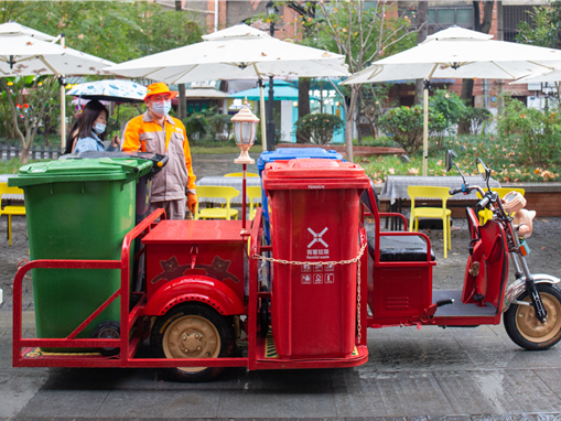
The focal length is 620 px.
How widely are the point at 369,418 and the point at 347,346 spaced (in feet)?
1.50

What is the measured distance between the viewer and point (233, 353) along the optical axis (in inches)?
170

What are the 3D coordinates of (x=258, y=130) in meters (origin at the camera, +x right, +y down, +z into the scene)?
(-1.06, -3.87, 29.88)

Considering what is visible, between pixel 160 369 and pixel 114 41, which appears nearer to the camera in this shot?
pixel 160 369

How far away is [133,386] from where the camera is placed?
4.29 m

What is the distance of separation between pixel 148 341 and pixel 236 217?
14.1 ft

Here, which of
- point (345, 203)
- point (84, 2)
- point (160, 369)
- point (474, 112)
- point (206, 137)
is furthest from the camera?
point (206, 137)

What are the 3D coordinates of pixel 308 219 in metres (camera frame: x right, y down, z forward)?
(0.17, 0.06, 3.83)

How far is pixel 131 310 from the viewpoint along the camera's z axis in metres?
4.47

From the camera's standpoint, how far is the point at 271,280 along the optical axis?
4324mm

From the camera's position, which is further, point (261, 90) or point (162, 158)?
point (261, 90)

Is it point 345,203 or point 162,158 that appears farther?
point 162,158

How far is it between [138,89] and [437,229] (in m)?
5.18

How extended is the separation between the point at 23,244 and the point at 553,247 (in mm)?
7575

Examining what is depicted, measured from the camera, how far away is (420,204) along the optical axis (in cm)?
936

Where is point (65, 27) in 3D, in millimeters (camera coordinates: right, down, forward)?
(-4705, -4021, 13675)

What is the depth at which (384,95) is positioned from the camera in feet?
84.3

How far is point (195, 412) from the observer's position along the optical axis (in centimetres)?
389

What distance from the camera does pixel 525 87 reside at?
105 feet

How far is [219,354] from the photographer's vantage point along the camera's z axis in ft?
14.0

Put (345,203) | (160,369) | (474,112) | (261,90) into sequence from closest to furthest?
1. (345,203)
2. (160,369)
3. (261,90)
4. (474,112)

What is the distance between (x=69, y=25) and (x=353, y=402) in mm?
12206

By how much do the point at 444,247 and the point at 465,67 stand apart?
143 inches
